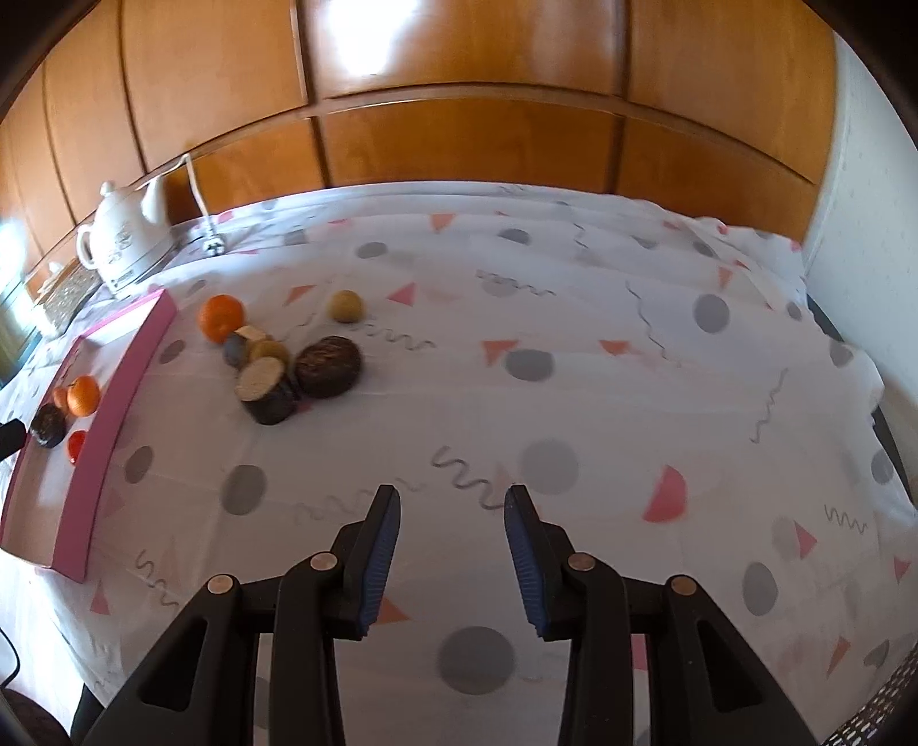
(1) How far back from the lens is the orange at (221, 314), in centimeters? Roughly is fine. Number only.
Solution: 23
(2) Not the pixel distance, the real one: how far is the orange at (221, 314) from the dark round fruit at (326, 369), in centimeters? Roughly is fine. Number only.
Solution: 12
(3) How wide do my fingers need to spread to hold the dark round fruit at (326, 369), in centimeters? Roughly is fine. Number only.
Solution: 4
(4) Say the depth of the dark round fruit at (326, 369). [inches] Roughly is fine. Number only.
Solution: 8
